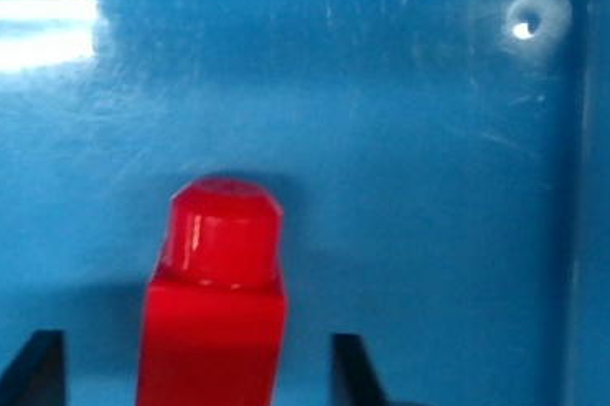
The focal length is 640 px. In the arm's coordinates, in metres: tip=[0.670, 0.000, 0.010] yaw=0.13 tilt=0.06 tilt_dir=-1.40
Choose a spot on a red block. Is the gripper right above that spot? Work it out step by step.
Red block: pixel (215, 314)
Going straight down, the gripper lands at: (195, 385)
Offset right in the image ≈ 0.007 m
Offset up in the image ≈ 0.028 m
Image right, in the arm's axes = (cos(yaw), sin(yaw)) = (cos(0.13), sin(0.13)) = (0.992, 0.130)
Image up, in the arm's axes = (-sin(yaw), cos(yaw)) = (-0.130, 0.992)
Move = offset right × image right + offset up × image up = 0.007 × (0.992, 0.130) + 0.028 × (-0.130, 0.992) = (0.003, 0.029) m
New position = tip + move = (0.670, 0.000) + (0.003, 0.029) = (0.673, 0.029) m
Length of the move = √(0.003² + 0.029²) = 0.029 m
Lined up (within 0.02 m)? 0.029 ≥ 0.02, so no
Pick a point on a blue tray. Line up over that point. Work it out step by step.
Blue tray: pixel (478, 50)
Going straight down, the gripper lands at: (195, 385)
Offset right in the image ≈ 0.074 m
Offset up in the image ≈ 0.084 m
Image right, in the arm's axes = (cos(yaw), sin(yaw)) = (cos(0.13), sin(0.13)) = (0.992, 0.130)
Image up, in the arm's axes = (-sin(yaw), cos(yaw)) = (-0.130, 0.992)
Move = offset right × image right + offset up × image up = 0.074 × (0.992, 0.130) + 0.084 × (-0.130, 0.992) = (0.062, 0.093) m
New position = tip + move = (0.670, 0.000) + (0.062, 0.093) = (0.732, 0.093) m
Length of the move = √(0.062² + 0.093²) = 0.112 m
Lined up already (within 0.02 m)? 0.112 ≥ 0.02, so no
